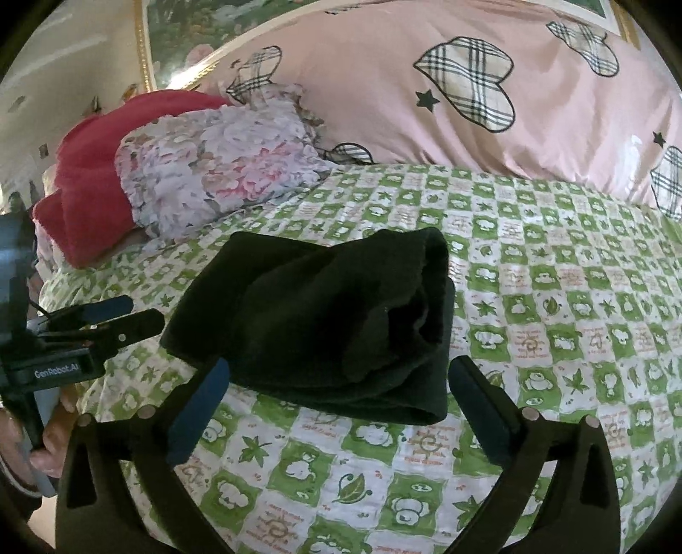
[request] Is the spot at (201, 99) more remote from the camera than the spot @ (323, 320)? Yes or no?
[reply] Yes
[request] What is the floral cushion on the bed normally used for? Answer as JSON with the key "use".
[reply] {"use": "resting or supporting the head or body"}
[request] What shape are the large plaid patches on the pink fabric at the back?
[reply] The plaid patches are heart-shaped.
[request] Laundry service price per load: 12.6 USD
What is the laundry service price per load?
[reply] The laundry service price is 12.6 USD per load.
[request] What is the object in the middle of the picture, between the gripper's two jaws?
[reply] It is a folded piece of dark cloth.
